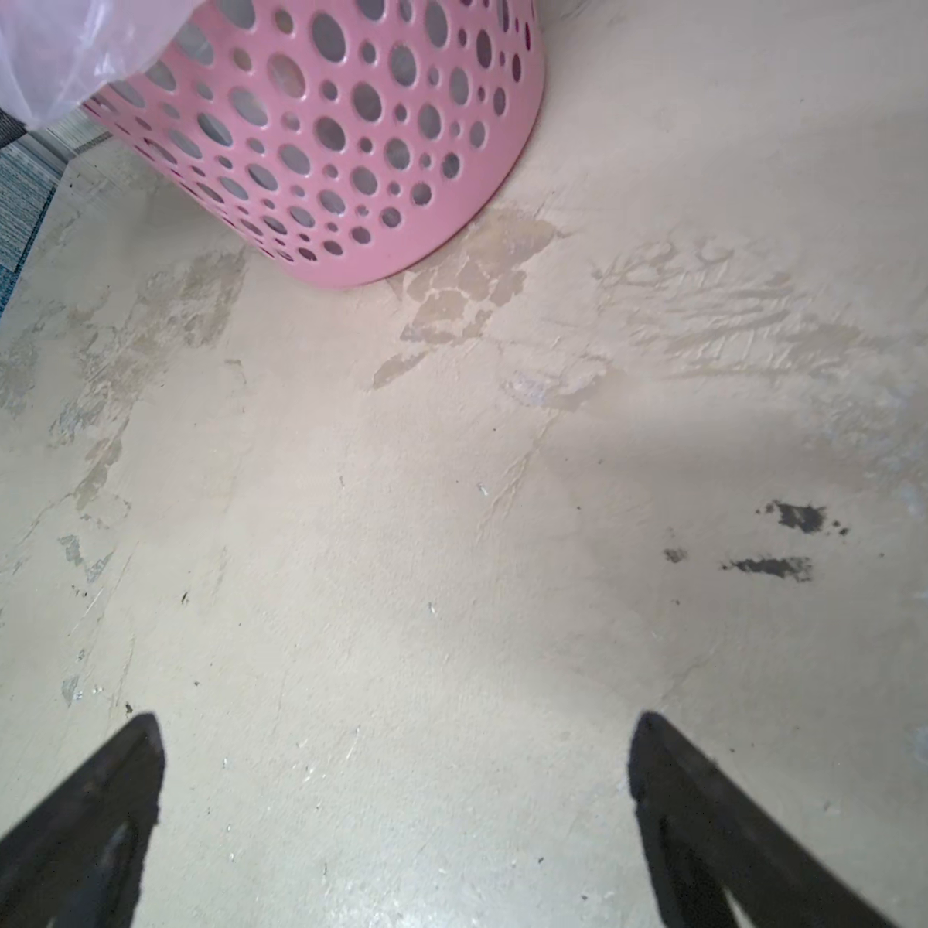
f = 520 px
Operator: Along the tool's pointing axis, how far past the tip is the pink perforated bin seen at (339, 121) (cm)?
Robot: Along where the gripper points, the separation between its tips and the pink perforated bin seen at (339, 121) is 18 centimetres.
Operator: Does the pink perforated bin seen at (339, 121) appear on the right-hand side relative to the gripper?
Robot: No.
